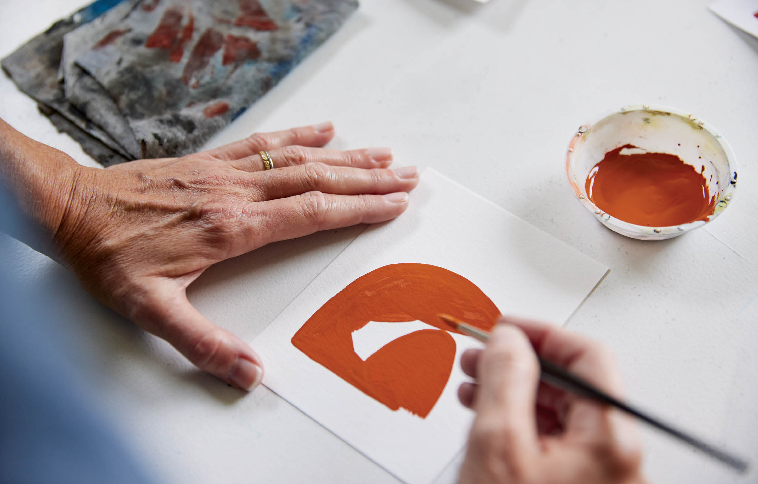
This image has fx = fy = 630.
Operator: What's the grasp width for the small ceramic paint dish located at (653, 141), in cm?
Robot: ~10.0cm
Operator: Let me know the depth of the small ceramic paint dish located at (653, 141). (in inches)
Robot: ~15.1in
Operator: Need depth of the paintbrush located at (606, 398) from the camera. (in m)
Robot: ~0.246m
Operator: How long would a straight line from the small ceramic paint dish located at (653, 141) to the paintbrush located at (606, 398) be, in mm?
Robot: ~199mm
